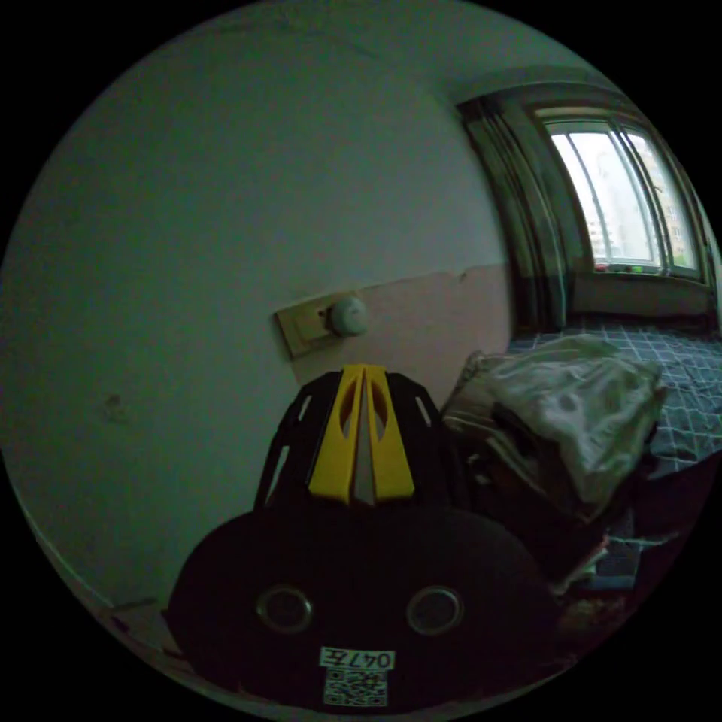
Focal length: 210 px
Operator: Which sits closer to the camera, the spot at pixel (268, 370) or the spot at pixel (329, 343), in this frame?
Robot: The spot at pixel (268, 370)
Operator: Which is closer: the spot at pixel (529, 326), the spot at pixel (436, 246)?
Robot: The spot at pixel (436, 246)
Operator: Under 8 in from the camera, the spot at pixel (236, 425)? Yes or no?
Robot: No
